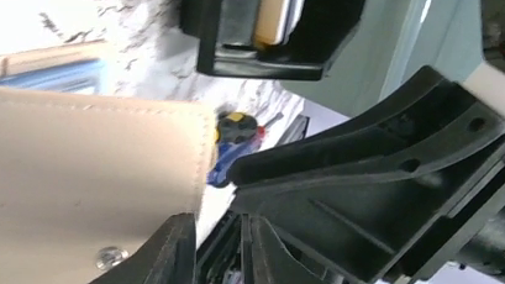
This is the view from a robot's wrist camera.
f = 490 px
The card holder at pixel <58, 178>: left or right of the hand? left
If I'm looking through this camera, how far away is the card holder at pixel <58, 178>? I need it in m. 0.134
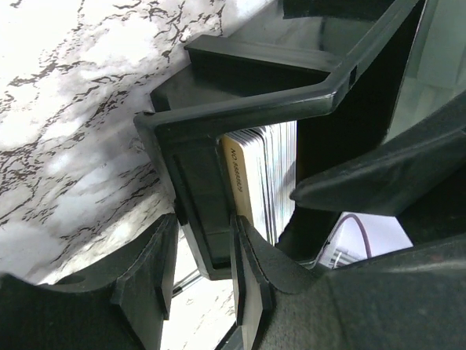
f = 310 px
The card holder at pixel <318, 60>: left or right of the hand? right
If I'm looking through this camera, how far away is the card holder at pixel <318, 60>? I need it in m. 0.115
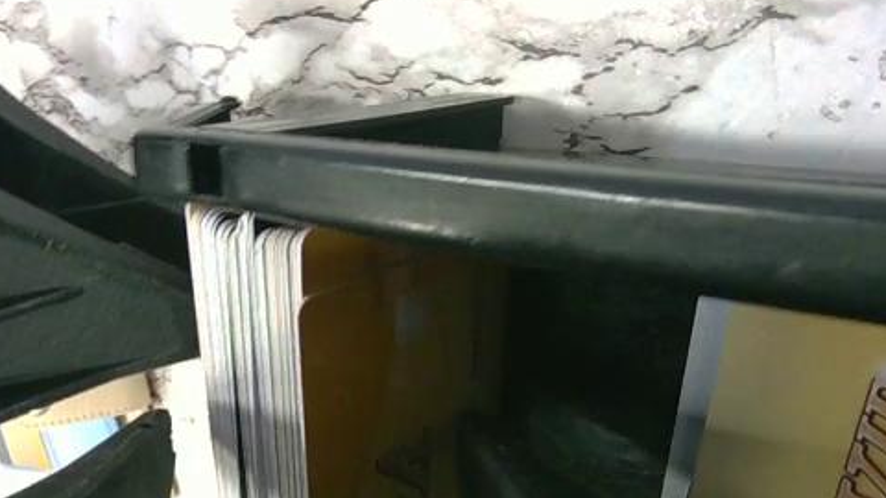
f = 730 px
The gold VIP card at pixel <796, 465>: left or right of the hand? right
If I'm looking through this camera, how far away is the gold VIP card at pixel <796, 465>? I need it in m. 0.120
